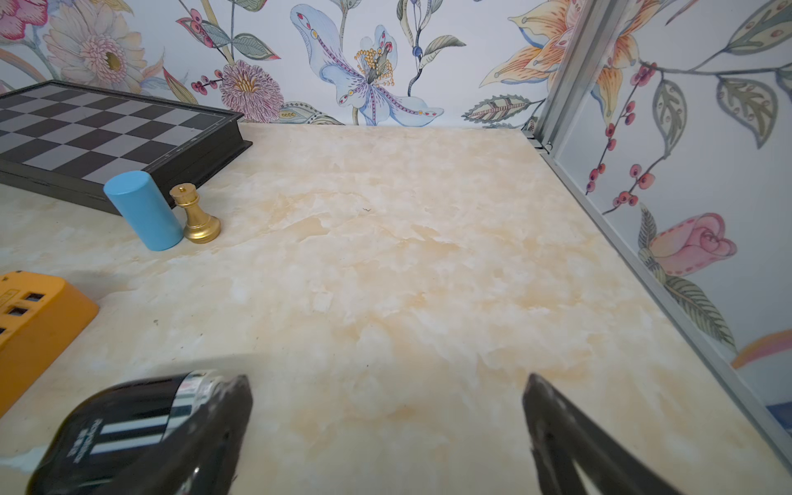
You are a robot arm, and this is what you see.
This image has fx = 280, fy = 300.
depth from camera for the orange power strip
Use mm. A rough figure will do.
About 177 mm

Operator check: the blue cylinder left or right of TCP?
Left

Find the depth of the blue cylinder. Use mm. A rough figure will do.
About 205 mm

